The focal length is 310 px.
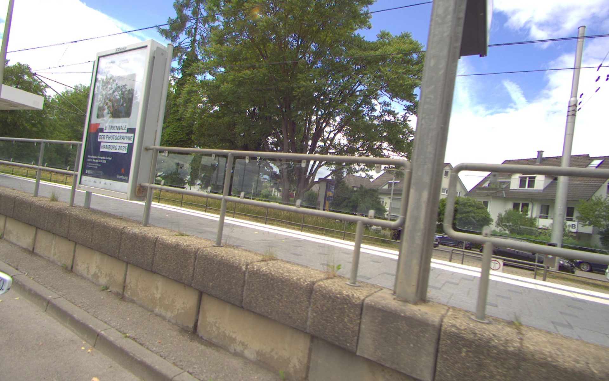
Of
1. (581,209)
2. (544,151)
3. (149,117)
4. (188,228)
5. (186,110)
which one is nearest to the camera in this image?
(149,117)

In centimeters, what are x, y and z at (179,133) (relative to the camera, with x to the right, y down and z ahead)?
(-1064, -529, 2630)

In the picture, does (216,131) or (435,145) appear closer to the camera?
(435,145)

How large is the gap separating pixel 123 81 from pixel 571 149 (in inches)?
591

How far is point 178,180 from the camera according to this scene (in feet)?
89.2

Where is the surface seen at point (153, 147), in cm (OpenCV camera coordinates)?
(-178, -57, 365)

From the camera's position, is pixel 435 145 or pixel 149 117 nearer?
pixel 435 145

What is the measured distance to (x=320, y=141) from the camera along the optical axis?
22.8m

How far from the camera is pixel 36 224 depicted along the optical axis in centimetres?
443

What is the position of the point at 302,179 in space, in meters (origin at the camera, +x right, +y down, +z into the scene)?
(-0.21, -1.27, 20.87)

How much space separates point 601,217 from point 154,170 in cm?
3384

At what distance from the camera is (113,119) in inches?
158

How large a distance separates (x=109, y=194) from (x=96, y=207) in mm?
1411

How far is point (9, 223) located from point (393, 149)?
18.4 metres

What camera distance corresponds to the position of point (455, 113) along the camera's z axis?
2.20 m

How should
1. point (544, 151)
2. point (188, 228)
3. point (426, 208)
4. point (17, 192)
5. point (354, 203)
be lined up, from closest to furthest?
1. point (426, 208)
2. point (188, 228)
3. point (17, 192)
4. point (354, 203)
5. point (544, 151)

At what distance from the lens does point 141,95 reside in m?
3.66

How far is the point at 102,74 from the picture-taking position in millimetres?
4241

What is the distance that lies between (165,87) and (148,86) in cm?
19

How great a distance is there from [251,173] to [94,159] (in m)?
26.3

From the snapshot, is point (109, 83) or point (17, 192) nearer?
point (109, 83)

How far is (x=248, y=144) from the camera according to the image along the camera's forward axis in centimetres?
3028

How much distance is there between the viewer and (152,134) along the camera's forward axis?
12.3 feet
